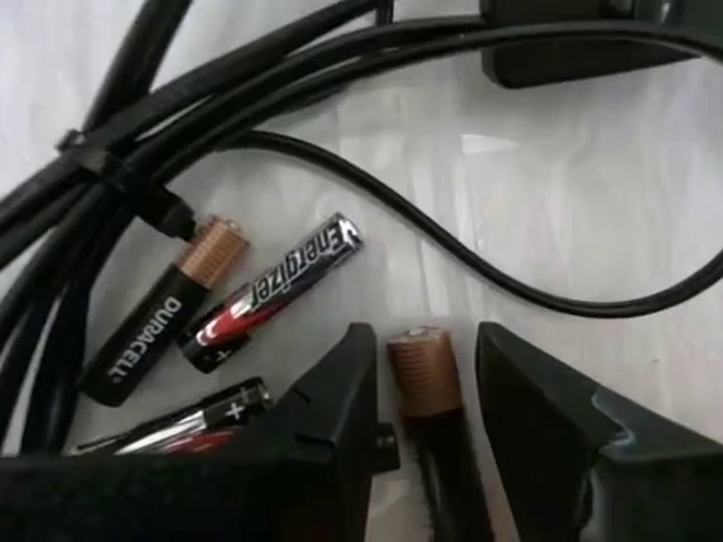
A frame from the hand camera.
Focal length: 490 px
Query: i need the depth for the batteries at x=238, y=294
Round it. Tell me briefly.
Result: That's 4 in.
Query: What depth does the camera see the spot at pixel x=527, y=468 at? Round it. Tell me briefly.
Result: Roughly 3 in from the viewpoint.
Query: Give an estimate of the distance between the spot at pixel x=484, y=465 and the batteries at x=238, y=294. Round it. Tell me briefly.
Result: Straight line: 3 in.
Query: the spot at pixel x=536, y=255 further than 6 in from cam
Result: No
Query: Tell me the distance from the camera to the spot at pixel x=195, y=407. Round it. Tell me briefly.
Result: Maybe 4 in.
